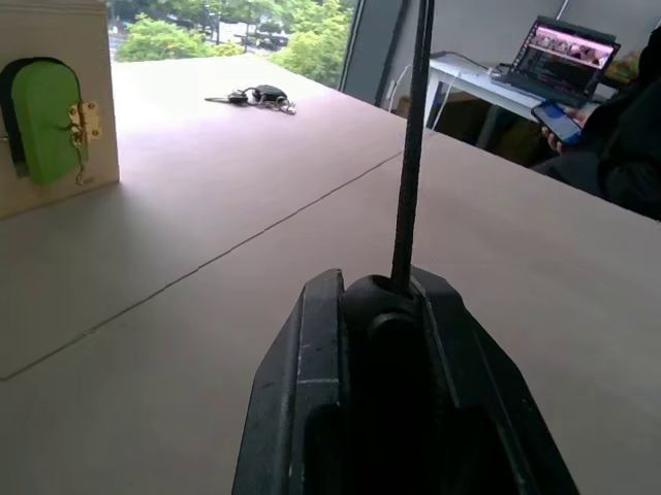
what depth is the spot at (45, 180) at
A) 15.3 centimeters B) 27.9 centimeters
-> B) 27.9 centimeters
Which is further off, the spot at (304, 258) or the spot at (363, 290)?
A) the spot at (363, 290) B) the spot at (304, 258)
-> B) the spot at (304, 258)
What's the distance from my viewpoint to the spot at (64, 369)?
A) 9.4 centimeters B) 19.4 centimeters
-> B) 19.4 centimeters
